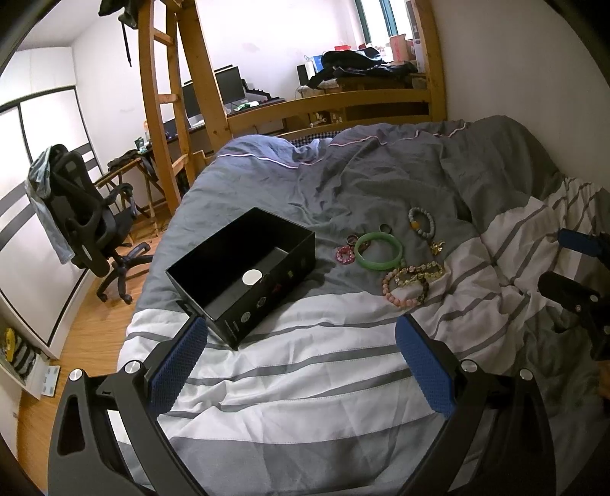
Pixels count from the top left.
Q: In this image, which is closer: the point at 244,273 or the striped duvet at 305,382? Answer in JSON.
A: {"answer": "striped duvet"}
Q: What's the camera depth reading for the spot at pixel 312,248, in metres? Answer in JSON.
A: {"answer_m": 0.324}
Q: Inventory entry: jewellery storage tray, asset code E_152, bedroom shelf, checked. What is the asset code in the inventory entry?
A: E_152
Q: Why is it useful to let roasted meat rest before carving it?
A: Resting helps the meat hold on to its juices, so less runs out when it is cut.
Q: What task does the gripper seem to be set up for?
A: Probably putting bracelets into a container
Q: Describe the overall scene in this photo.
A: A bedroom is seen from above a bed with a grey and white striped cover, where a black container and a small group of bracelets are laid out. Dark gripper jaws with blue pads reach in from the bottom edge. Behind the bed are a wooden ladder, a desk area with screens, and a black office chair on a wooden floor.
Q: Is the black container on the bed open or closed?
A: Open at the top
